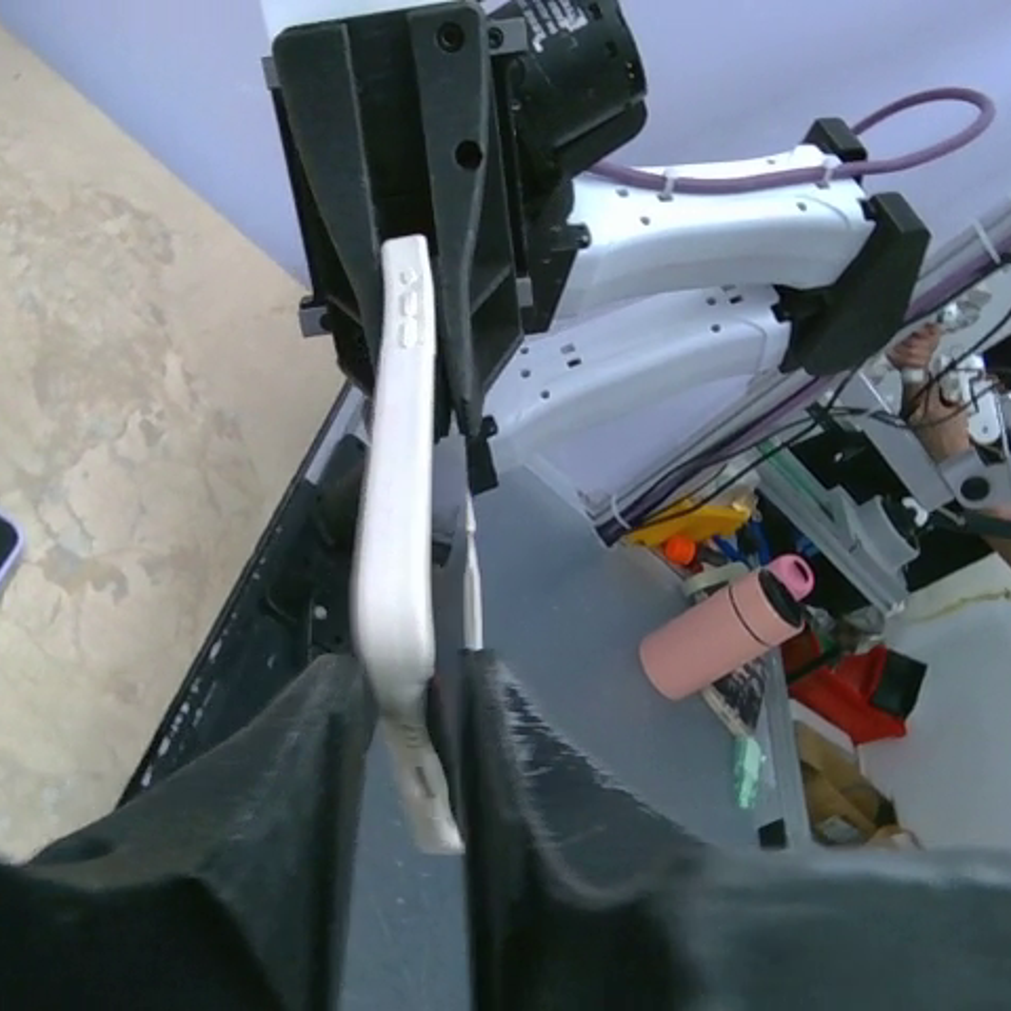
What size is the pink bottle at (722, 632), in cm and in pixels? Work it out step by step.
Actual size ≈ 17.8 cm
Opposite edges: (646, 675), (811, 582)
Apparent size = sqrt((811 - 646)^2 + (675 - 582)^2) = 189 px
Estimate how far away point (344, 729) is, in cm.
10.6
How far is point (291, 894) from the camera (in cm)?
7.6
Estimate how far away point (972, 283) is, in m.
0.71
